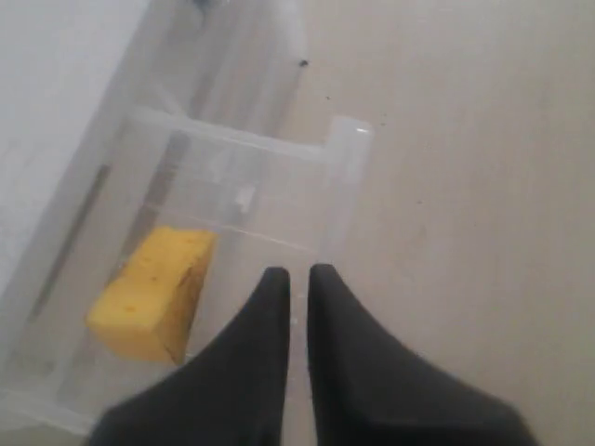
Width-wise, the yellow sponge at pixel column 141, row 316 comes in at 4 centimetres.
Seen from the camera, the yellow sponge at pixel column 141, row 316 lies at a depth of 20 centimetres.
